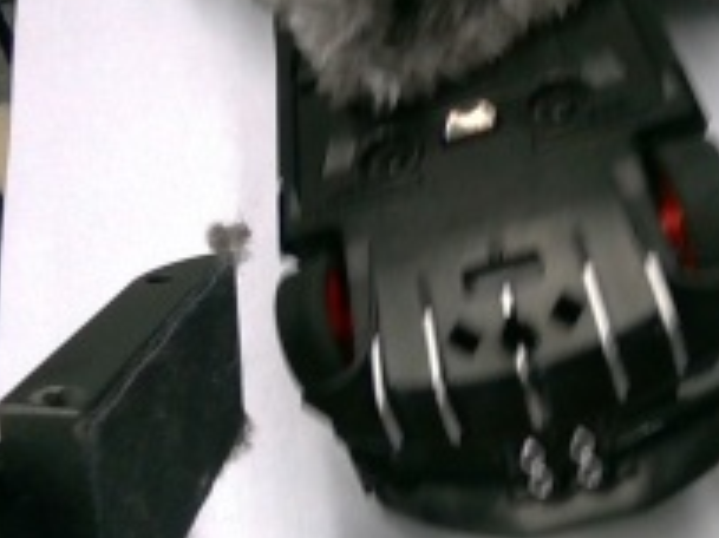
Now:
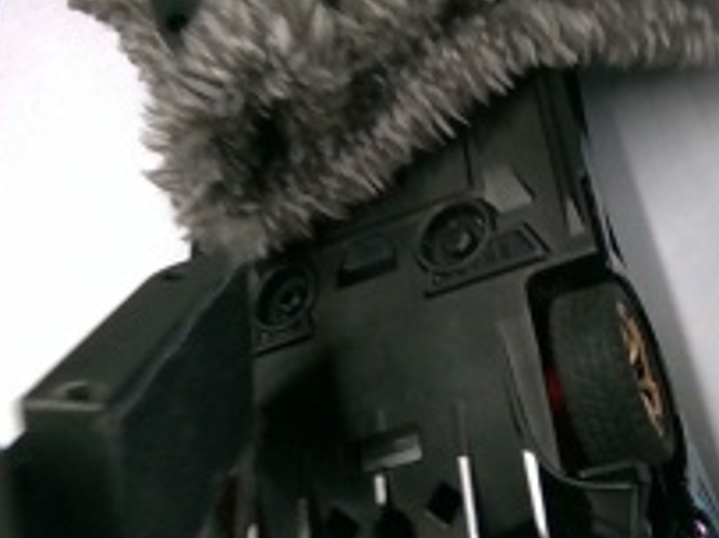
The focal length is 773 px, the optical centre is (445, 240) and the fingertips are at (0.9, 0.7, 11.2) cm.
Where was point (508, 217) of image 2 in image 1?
[601, 89]
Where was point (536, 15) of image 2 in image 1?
out of view
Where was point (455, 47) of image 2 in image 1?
out of view
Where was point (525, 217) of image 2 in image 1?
[621, 91]
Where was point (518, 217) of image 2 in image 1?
[614, 91]
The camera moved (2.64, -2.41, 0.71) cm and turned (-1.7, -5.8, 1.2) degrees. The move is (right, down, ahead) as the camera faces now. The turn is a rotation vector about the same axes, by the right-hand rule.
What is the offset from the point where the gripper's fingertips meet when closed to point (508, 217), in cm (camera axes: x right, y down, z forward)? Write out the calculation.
Same point in image 1: (601, 89)
Lens distortion: small
With the camera's turn undone = (601, 89) rotated by (1.7, 5.8, -1.2) degrees = (682, 57)
Disparity in x = 682 - 508 = 174 px
Pixels from centre = 682 - 445 = 237 px
Depth = (focal length × move right - pixels from centre × move ahead) / disparity = (773 × 2.64 - 237 × 0.71) / 174 = (2040.72 - 168.27) / 174 = 1872.45 / 174 = 10.8 cm
Right of the camera = (x - centre x) × depth / focal length = (508 - 445) × 10.8 / 773 = 0.9 cm
Down from the camera = (y - centre y) × depth / focal length = (217 - 240) × 10.8 / 773 = -0.3 cm
Offset = (right, down, depth) - fingertips = (0.9, -0.3, 10.8) - (0.9, 0.7, 11.2) = (0.0, -1.0, -0.4) cm
Between the fingers? maybe
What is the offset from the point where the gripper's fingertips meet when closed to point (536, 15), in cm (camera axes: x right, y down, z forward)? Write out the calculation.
Same point in image 1: out of view, so can't triangulate
Estimated depth ≈ 11.0 cm
Right of the camera = (x - centre x) × depth / focal length = (536 - 445) × 11.0 / 773 = 1.3 cm
Down from the camera = (y - centre y) × depth / focal length = (15 - 240) × 11.0 / 773 = -3.2 cm
Offset = (right, down, depth) - fingertips = (1.3, -3.2, 11.0) - (0.9, 0.7, 11.2) = (0.4, -3.9, -0.2) cm
Between the fingers? no
